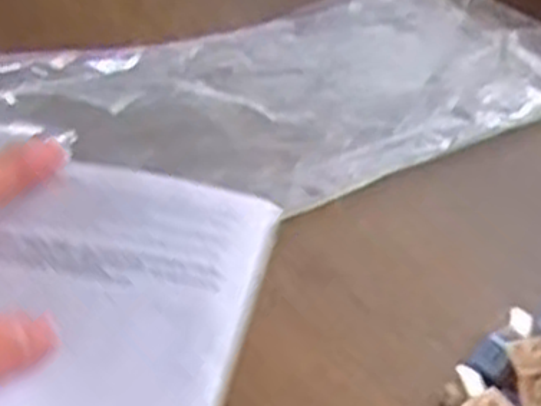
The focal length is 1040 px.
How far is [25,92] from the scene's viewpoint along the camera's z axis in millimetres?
599

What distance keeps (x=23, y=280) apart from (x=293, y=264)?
176mm

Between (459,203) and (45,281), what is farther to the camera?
(459,203)

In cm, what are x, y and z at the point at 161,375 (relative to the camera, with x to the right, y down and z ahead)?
(-3.5, 5.5, 32.7)

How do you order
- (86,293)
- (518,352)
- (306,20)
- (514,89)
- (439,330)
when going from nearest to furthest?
(86,293) < (518,352) < (439,330) < (514,89) < (306,20)

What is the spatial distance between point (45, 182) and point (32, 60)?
0.868 ft

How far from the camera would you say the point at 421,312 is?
504mm

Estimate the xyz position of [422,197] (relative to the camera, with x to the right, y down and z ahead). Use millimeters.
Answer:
(83, -3, 574)

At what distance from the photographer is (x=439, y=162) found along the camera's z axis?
1.960 ft

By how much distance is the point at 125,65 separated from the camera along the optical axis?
0.655m

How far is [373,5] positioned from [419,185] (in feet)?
0.687

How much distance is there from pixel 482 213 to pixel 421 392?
13.7 centimetres

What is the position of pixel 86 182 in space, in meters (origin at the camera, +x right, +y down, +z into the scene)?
(-0.068, -0.007, 0.384)

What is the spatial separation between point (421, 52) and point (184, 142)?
0.651 feet

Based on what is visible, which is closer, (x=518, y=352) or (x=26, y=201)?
(x=26, y=201)

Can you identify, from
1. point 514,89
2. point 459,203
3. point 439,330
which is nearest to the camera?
point 439,330

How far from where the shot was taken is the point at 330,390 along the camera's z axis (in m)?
0.455

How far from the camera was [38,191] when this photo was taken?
14.80 inches

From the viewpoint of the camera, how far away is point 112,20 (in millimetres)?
730

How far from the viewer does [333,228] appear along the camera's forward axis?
53.9 centimetres

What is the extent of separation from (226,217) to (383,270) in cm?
16.9

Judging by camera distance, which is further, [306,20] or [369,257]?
[306,20]

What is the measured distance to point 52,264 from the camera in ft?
1.183
